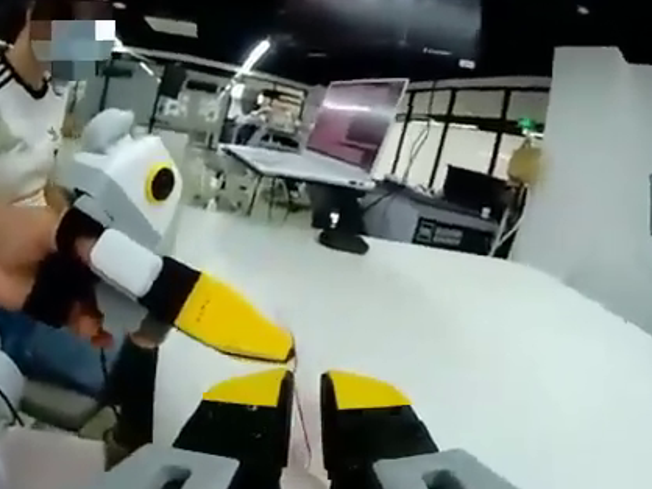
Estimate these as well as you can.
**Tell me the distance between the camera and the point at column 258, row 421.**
7.4 centimetres.

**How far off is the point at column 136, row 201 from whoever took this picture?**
15.1 centimetres.

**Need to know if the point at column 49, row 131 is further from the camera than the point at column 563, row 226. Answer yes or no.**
No.

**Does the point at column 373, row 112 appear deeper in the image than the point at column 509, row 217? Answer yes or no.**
No.

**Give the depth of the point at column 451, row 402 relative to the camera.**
26.6 centimetres.

